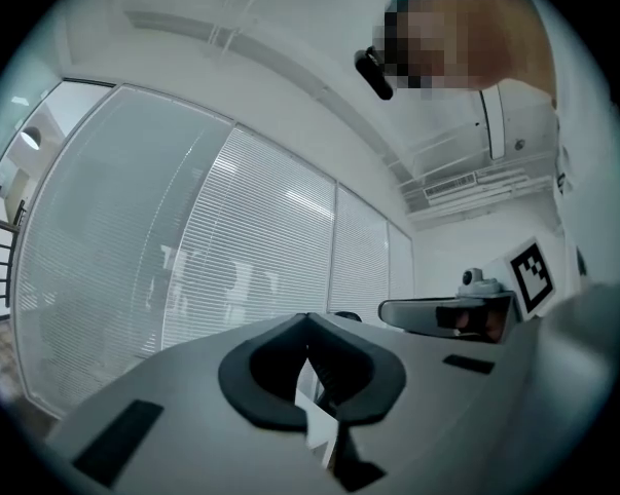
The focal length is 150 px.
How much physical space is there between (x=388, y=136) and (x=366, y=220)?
152.7cm

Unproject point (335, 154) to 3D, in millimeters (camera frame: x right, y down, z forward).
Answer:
(305, -1097, 1640)

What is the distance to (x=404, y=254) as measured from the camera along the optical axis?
2.451 m

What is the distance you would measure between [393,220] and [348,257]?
1408 millimetres

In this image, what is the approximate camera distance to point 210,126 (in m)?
0.823

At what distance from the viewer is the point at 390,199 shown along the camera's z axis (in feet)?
7.847

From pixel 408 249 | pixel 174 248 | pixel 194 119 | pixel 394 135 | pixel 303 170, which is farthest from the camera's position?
pixel 408 249

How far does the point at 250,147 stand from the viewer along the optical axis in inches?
39.85

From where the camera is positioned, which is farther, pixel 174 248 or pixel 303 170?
pixel 303 170

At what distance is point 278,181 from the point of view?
1.131 metres

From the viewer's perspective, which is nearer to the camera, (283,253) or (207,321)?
(207,321)

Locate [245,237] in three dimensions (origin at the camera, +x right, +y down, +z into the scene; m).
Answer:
(-0.407, -0.060, 0.927)

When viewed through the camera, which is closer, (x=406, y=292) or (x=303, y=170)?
(x=303, y=170)

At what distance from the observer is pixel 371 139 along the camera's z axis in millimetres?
2101

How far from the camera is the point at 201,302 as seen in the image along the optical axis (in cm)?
71.4

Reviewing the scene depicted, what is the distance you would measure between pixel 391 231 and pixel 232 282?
2232 mm

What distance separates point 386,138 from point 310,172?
1726mm

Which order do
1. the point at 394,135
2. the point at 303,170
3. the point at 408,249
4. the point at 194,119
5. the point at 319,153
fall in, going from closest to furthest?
the point at 194,119 → the point at 303,170 → the point at 319,153 → the point at 394,135 → the point at 408,249

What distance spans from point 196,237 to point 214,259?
0.157 meters

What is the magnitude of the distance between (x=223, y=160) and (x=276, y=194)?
442mm

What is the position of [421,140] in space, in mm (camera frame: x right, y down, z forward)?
(1770, -1695, 1835)

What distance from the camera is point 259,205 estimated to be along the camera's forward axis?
101.4cm

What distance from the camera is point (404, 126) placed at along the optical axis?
173.4 cm
